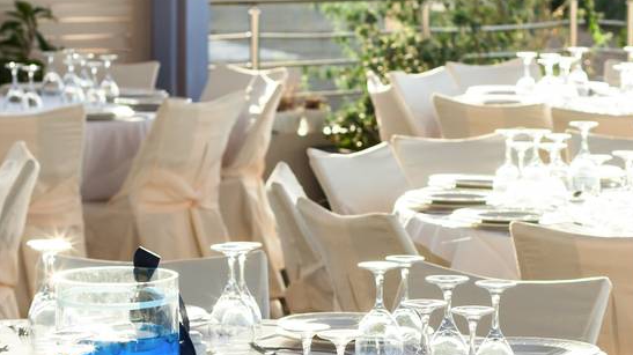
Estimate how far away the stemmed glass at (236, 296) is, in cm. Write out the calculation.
Endpoints: (236, 241), (236, 344)
True size ≈ 20.9 cm
Size in pixels = 344 - 241 = 103 px
Focal length ≈ 2100 px
Distance from the camera = focal length * true size / size in pixels = 2100 * 20.9 / 103 = 426.1 cm
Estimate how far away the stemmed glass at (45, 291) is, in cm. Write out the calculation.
Endpoints: (44, 238), (45, 341)
True size ≈ 20.2 cm
Size in pixels = sqrt((45 - 44)^2 + (341 - 238)^2) = 103 px
Distance from the camera = focal length * true size / size in pixels = 2100 * 20.2 / 103 = 411.8 cm
